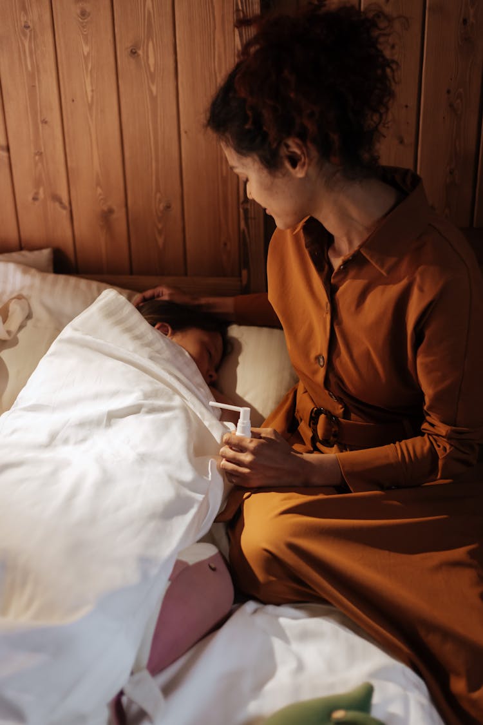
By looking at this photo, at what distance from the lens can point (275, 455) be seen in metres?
1.10

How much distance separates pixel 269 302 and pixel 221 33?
66cm

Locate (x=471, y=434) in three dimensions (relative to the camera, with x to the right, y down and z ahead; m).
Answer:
(0.38, 0.12, 1.06)

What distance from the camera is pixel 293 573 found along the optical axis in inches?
40.7

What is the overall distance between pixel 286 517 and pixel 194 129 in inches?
40.9

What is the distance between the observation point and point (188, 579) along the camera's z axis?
99 cm

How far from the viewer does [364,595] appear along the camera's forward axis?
0.99m

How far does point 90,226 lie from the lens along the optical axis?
69.8 inches

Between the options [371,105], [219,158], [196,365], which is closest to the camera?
[371,105]

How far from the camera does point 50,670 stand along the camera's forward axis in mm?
738

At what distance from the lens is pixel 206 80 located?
1.57m

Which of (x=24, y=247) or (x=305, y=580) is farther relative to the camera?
(x=24, y=247)

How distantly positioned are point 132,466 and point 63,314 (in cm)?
70

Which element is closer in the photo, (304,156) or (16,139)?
(304,156)

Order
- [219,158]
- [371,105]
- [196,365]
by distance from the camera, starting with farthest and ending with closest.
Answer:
[219,158] → [196,365] → [371,105]

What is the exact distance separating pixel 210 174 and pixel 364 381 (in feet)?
2.58

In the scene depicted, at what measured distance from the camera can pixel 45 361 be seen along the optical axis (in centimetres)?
128

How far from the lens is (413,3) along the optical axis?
1.42 m

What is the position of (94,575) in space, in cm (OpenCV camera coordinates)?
(-19, 28, 83)

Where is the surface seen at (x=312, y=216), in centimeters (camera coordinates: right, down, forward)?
(13, -26, 114)

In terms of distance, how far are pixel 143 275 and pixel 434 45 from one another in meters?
0.91

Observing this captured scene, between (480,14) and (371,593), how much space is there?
4.06 feet
